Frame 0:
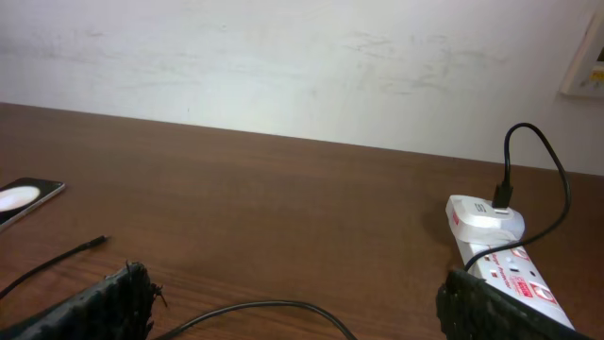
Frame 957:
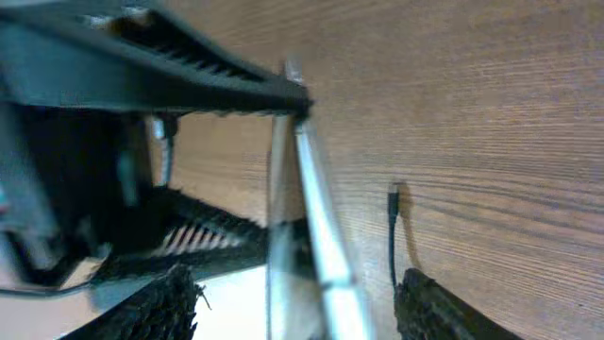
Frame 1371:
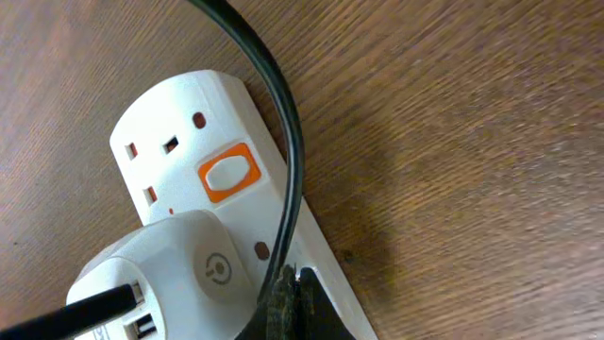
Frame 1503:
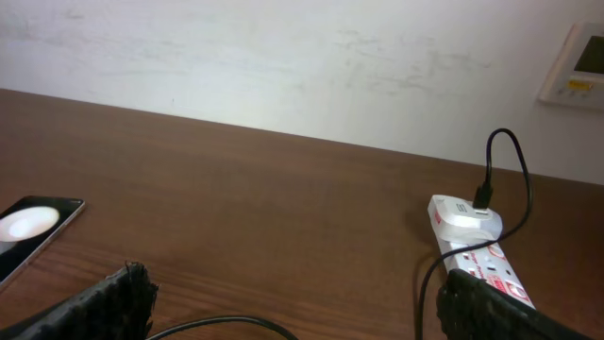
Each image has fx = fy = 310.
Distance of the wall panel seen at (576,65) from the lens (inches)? 19.7 in
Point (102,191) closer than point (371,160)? Yes
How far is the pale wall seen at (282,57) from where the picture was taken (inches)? 22.7 in
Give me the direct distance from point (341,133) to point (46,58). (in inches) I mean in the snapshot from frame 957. 9.5 in
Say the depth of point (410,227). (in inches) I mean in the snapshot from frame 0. 16.0 in
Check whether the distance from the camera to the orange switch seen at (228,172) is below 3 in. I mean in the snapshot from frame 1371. No
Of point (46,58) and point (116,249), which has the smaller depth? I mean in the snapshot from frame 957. Point (46,58)
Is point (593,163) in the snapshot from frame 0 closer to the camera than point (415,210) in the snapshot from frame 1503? No
